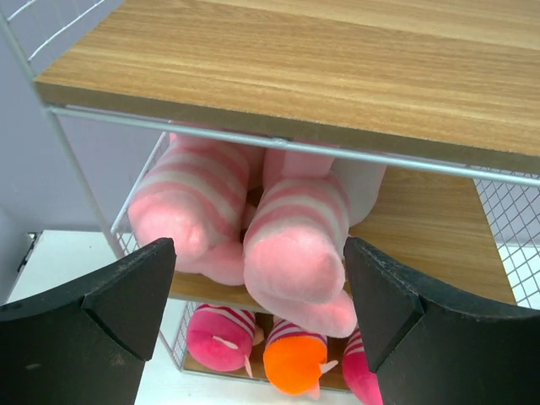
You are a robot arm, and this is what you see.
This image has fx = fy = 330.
To measure how far the pink toy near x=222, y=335 is from the gripper, holding the tape's zero end at the pink toy, which way would the tape run as seen from the camera, right or left?
Answer:
Right
When a scanner sweeps this picture from top to bottom, does it reach the pink toy earlier than the pink striped animal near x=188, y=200?
Answer:
No
To centre the pink striped animal in the next shot, should the wrist yaw right or left?
Answer:
Left
Is there more horizontal room between the pink striped animal and the left edge of the photo than between it and the right edge?
Answer:
No
